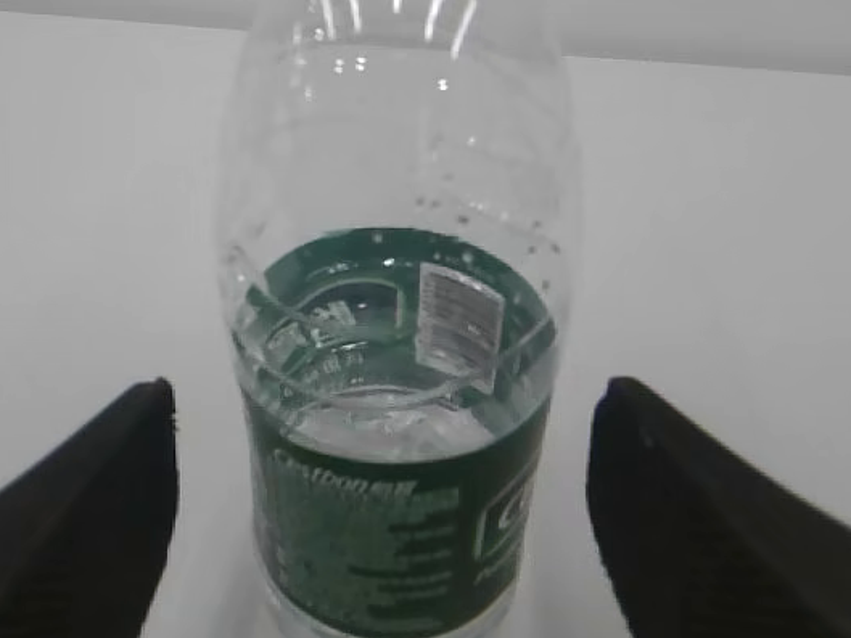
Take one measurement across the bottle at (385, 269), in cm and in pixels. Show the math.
Actual size: about 12.1 cm
Endpoints: (219, 269), (570, 269)
Size in pixels = 570 - 219 = 351 px
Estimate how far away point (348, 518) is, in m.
0.127
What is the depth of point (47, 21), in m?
0.436
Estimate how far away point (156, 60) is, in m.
0.400
